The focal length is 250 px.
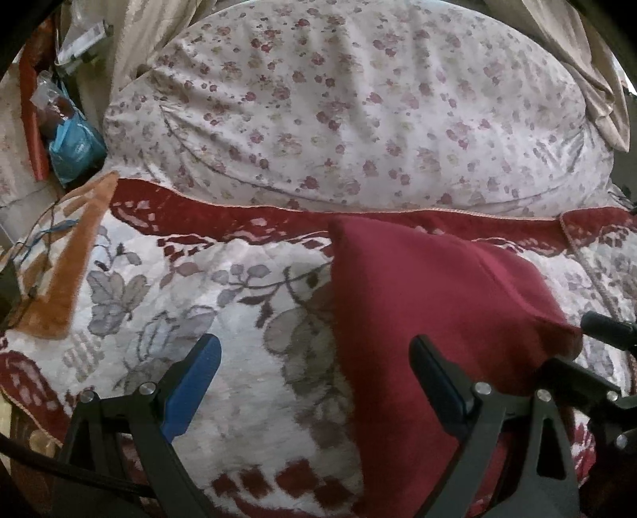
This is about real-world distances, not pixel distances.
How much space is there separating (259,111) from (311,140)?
13.6 centimetres

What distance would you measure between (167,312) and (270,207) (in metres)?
0.275

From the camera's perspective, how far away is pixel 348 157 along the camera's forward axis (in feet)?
1.323

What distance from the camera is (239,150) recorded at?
417 mm

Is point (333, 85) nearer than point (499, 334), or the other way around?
point (499, 334)

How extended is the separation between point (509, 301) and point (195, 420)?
0.907ft

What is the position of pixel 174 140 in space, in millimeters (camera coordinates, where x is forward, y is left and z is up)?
(426, 313, 281)

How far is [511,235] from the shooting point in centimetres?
35.1

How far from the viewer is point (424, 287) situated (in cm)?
16.5

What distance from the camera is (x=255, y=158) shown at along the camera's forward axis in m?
0.420

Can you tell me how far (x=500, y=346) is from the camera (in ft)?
0.430

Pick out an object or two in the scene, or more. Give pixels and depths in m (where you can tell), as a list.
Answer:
- blue bag [76, 148]
- dark red garment [430, 319]: 0.150 m
- orange cloth [68, 271]
- beige curtain [589, 72]
- big flowered pillow [358, 112]: 0.379 m
- floral blanket [223, 303]: 0.255 m

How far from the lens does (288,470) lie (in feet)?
0.438

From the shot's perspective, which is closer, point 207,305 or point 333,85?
point 207,305

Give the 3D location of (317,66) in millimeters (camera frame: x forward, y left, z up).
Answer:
(360, -5, 393)

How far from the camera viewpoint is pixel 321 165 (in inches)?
16.29

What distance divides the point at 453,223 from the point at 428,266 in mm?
274

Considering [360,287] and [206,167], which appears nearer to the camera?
[360,287]
